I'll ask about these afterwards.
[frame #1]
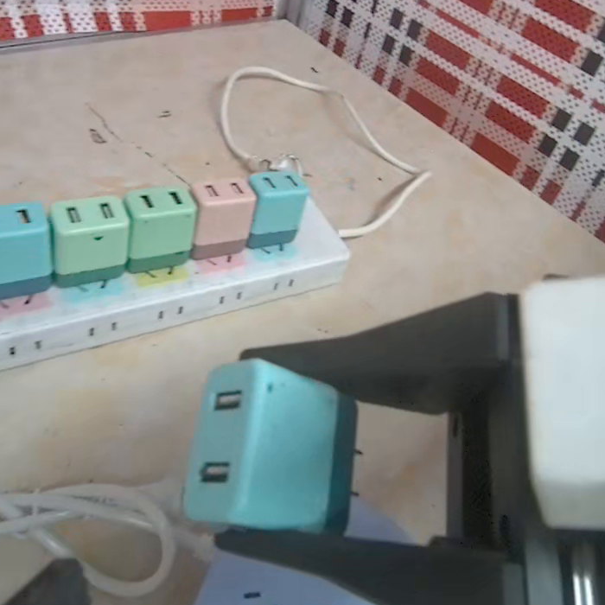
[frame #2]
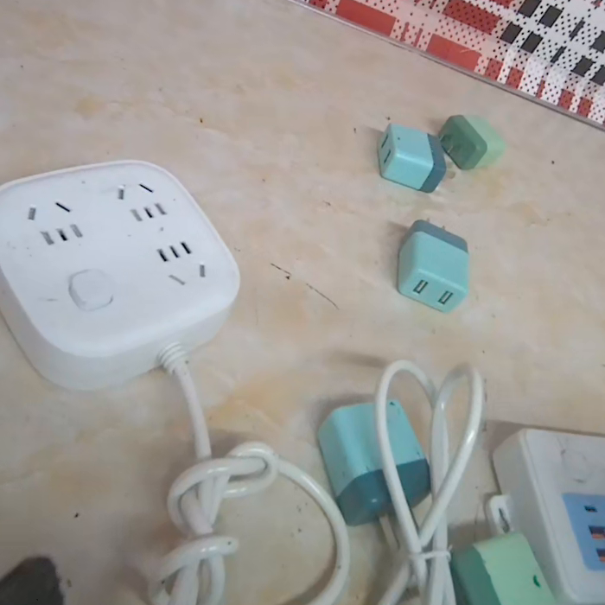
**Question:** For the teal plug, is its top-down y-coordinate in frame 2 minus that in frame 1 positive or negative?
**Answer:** negative

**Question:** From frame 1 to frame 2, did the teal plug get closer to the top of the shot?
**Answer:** yes

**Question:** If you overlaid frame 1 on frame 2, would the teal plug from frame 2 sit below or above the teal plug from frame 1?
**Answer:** above

